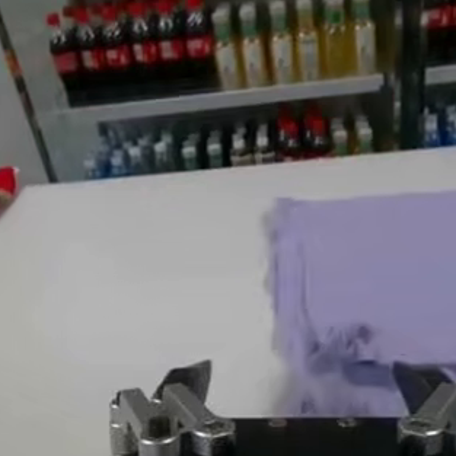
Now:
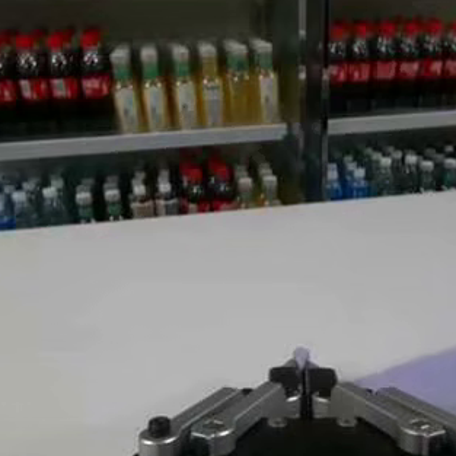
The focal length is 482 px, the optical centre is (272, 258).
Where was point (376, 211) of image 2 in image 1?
[437, 161]
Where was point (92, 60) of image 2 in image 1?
[195, 21]
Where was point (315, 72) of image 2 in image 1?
[413, 17]
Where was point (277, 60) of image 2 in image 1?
[375, 8]
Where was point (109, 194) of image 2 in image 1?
[212, 148]
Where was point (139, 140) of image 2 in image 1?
[238, 96]
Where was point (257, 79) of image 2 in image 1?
[353, 29]
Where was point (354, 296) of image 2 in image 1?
[391, 238]
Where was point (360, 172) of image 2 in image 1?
out of view
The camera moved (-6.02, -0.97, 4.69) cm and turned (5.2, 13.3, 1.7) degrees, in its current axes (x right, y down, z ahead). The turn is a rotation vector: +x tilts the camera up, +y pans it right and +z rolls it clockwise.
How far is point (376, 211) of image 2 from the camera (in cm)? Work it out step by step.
Match in image 1: (437, 161)
Lens distortion: small
Corrected for the turn = (437, 161) rotated by (-5.2, -13.3, -1.7) degrees = (316, 207)
Shift in x = 316 − 376 = -60 px
Pixels from centre = 316 − 272 = 44 px
Depth = (focal length × move right − pixels from centre × move ahead) ÷ shift = (482 × (-6.02) − 44 × 4.69) ÷ (-60) = (-2901.64 − 206.36) ÷ (-60) = -3108 ÷ (-60) = 51.8 cm
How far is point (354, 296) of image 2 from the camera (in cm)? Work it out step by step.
Match in image 1: (391, 238)
Lens distortion: small
Corrected for the turn = (391, 238) rotated by (-5.2, -13.3, -1.7) degrees = (277, 280)
Shift in x = 277 − 354 = -77 px
Pixels from centre = 277 − 272 = 5 px
Depth = (focal length × move right − pixels from centre × move ahead) ÷ shift = (482 × (-6.02) − 5 × 4.69) ÷ (-77) = (-2901.64 − 23.45) ÷ (-77) = -2925.09 ÷ (-77) = 38.0 cm
